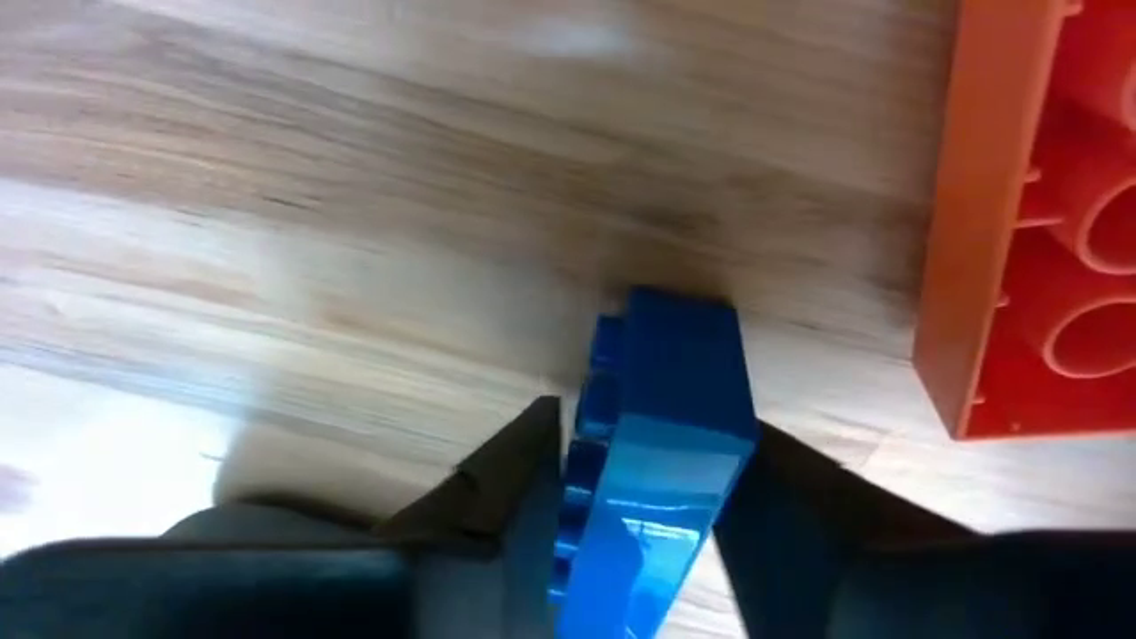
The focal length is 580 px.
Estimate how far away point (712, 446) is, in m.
0.077
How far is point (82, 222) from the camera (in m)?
0.121
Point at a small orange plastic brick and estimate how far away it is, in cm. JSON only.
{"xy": [1026, 304], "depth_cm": 7.2}
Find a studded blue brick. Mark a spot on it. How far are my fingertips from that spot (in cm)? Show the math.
Where the fingertips would meet: at (626, 426), depth: about 11.0 cm
Studded blue brick: at (664, 442), depth: about 7.7 cm
Ahead = object depth - fingertip depth = 7.7 - 11.0 = -3.3 cm
Right of the fingertips: about 0.2 cm
Down from the fingertips: about -0.3 cm
Distance = sqrt(ahead^2 + right^2 + down^2) = sqrt((-3.3)^2 + 0.2^2 + (-0.3)^2) = 3.3 cm
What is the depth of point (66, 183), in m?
0.115
